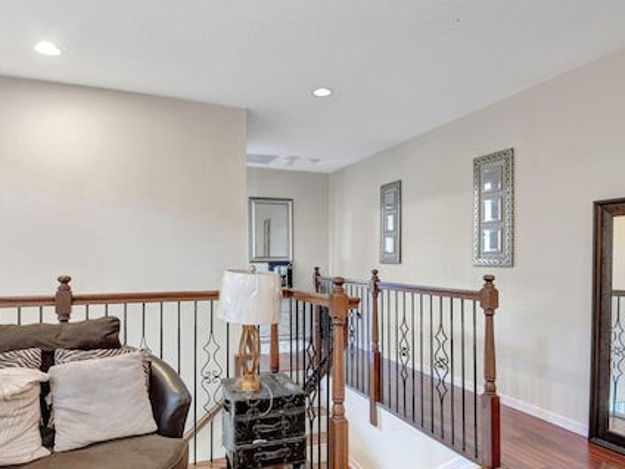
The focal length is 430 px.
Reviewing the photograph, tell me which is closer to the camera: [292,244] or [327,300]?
[327,300]

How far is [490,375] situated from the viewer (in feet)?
8.88

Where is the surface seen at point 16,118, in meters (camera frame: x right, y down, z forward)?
(-2.34, -0.91, 3.33)

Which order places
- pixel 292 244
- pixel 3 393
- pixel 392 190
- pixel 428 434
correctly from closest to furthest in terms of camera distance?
pixel 3 393, pixel 428 434, pixel 392 190, pixel 292 244

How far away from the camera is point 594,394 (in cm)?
298

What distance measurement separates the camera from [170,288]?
12.5 feet

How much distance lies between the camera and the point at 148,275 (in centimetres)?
373

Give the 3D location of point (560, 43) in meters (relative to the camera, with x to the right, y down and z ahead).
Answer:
(1.61, -1.24, 2.91)

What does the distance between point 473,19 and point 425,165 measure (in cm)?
238

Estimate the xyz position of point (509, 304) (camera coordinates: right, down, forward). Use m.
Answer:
(1.69, 0.61, 3.77)

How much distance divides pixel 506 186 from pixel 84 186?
360 cm

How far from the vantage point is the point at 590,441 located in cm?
297

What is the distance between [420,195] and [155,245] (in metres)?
2.94

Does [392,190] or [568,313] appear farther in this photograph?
[392,190]

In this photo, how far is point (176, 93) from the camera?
147 inches

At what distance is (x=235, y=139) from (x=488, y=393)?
2.99 metres

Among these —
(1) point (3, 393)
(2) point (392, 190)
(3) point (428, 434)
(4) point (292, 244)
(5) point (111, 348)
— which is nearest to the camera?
(1) point (3, 393)

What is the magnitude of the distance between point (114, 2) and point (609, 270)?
11.4 feet

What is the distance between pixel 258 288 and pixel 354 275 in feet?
14.2

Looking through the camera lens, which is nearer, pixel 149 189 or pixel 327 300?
pixel 327 300

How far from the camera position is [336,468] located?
84.7 inches

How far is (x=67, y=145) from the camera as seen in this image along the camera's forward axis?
348 centimetres

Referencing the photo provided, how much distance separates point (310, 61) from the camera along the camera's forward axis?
3124 mm
